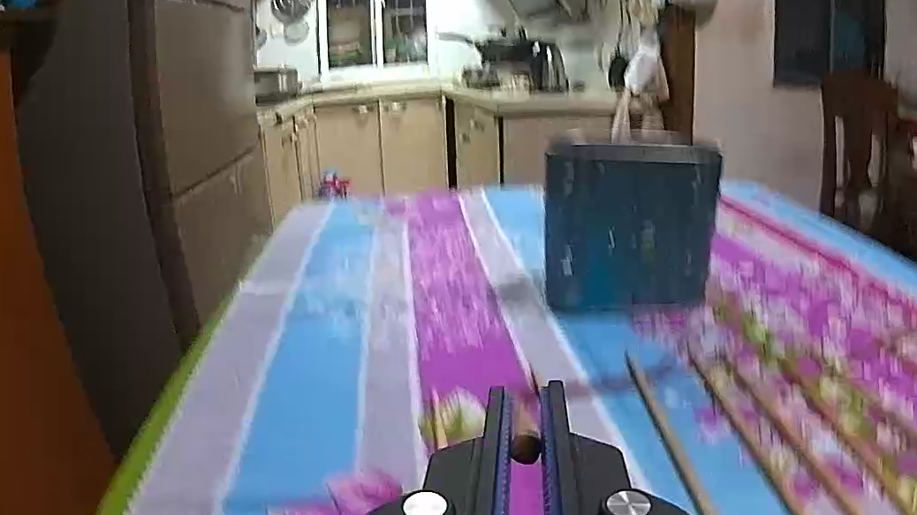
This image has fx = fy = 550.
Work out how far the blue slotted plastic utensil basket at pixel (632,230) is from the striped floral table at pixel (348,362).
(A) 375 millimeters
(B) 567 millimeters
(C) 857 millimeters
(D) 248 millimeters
D
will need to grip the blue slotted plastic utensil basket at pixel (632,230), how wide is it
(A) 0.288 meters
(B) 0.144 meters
B
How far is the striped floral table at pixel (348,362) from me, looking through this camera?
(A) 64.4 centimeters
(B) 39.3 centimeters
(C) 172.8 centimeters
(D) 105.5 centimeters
B
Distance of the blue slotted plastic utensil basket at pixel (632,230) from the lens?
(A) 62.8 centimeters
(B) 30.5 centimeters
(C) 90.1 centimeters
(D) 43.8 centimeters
D
